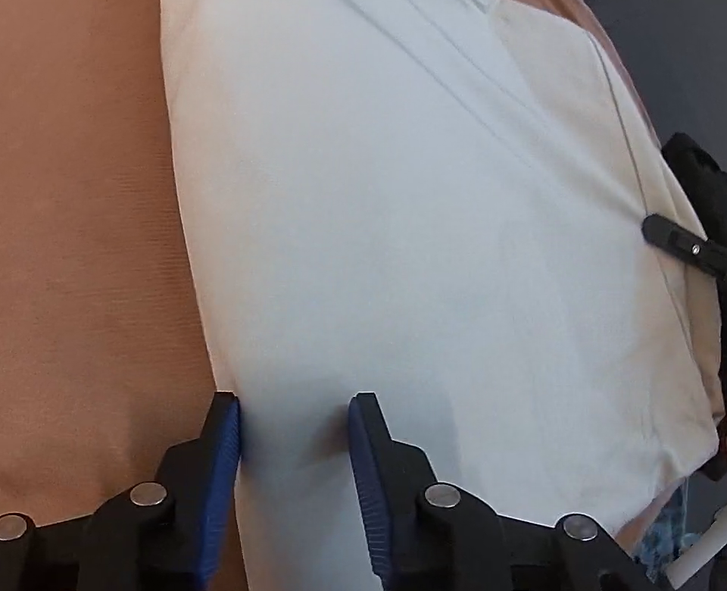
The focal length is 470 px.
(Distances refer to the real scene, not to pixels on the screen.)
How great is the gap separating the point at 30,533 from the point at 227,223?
0.332 feet

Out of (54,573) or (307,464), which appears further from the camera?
(307,464)

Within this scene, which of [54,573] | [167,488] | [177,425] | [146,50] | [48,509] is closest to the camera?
[54,573]

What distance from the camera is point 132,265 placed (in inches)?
5.42

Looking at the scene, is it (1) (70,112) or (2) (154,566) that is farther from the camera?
(1) (70,112)

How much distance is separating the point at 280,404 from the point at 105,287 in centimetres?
6.7

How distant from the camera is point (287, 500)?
0.120m

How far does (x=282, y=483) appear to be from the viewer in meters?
0.121

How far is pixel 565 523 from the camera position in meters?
0.077

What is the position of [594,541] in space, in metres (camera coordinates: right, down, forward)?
(0.046, 0.046, 0.071)

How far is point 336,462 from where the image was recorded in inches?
5.07

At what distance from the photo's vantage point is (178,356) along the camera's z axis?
0.451ft

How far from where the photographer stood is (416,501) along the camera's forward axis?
8.3 centimetres

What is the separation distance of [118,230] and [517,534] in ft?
0.474

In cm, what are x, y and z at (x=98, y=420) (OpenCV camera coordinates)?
(-7.7, 3.8, 11.7)

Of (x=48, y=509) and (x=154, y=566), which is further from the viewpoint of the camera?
(x=48, y=509)

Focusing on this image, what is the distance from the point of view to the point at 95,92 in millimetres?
146

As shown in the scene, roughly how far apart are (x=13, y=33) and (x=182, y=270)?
13.4 cm

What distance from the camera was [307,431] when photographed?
0.419ft

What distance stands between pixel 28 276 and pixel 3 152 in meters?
0.050

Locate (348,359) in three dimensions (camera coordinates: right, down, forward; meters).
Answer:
(-0.004, 0.020, 0.142)

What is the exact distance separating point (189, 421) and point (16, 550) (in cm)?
7.9

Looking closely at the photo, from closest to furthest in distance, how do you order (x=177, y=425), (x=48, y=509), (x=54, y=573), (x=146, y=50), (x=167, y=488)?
1. (x=54, y=573)
2. (x=167, y=488)
3. (x=48, y=509)
4. (x=177, y=425)
5. (x=146, y=50)
